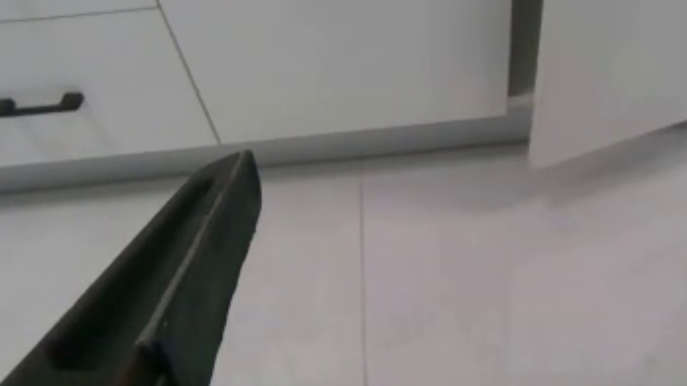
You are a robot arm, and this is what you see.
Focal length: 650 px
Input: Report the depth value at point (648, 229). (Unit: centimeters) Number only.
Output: 83.8
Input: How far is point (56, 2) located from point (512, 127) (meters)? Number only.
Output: 0.594
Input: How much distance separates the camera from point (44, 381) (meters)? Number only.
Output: 0.082
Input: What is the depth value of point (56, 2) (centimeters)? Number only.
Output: 73.1
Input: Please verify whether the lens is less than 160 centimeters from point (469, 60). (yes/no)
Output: Yes.
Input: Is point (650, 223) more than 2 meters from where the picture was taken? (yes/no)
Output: No.
